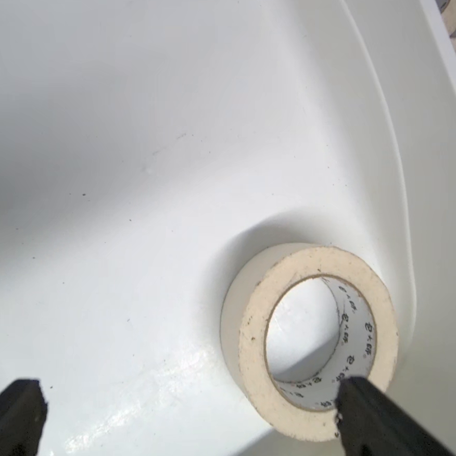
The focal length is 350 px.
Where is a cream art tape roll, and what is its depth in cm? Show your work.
Pixel: (293, 407)
Endpoints: (246, 395), (371, 270)
Size in the image = sqrt((371 - 246)^2 + (395 - 270)^2) = 177 px
Real size ≈ 11.1 cm
Depth = focal length * real size / size in the image = 350 * 11.1 / 177 = 21.9 cm
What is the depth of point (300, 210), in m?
0.259
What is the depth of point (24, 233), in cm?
22.1
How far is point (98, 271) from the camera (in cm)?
22.9
